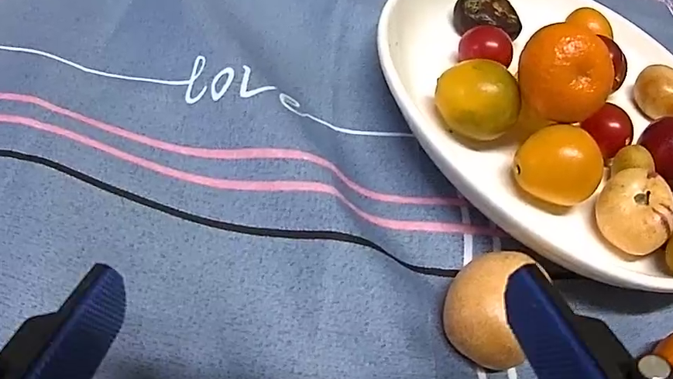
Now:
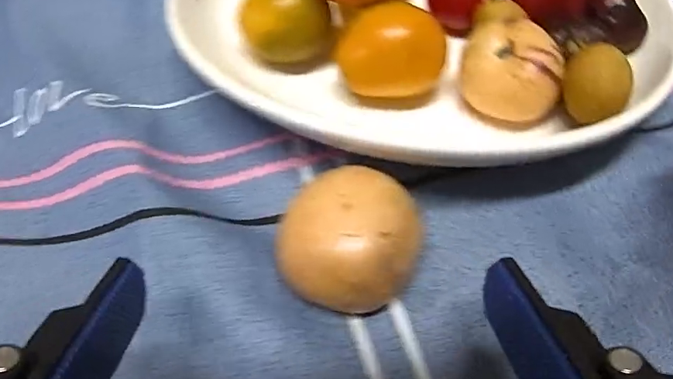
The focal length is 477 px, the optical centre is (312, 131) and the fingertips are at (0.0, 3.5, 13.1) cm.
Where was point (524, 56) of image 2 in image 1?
[655, 208]
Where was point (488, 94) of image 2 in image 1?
[617, 227]
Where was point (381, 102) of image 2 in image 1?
[536, 201]
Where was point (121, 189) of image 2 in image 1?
[310, 203]
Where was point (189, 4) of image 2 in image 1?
[392, 45]
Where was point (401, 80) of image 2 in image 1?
[563, 193]
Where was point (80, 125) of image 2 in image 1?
[269, 123]
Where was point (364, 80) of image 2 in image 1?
[536, 181]
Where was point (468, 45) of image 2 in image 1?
[613, 180]
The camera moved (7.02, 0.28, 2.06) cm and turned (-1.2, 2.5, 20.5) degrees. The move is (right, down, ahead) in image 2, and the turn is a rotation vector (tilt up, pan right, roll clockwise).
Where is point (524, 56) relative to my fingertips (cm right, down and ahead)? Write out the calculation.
Match in image 1: (655, 208)
Lens distortion: too large to triangulate
Estimated depth ≈ 15.3 cm
Right of the camera ≈ 7.4 cm
Down from the camera ≈ -2.6 cm
From the fingertips = (right, down, depth) − fingertips = (7.4, -2.6, 15.3) − (0.0, 3.5, 13.1) = (7.4, -6.1, 2.2) cm
Between the fingers? no
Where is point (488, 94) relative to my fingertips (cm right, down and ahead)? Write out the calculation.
Match in image 1: (617, 227)
Lens distortion: too large to triangulate
Estimated depth ≈ 16.1 cm
Right of the camera ≈ 6.2 cm
Down from the camera ≈ -1.3 cm
From the fingertips = (right, down, depth) − fingertips = (6.2, -1.3, 16.1) − (0.0, 3.5, 13.1) = (6.2, -4.8, 3.0) cm
Between the fingers? no
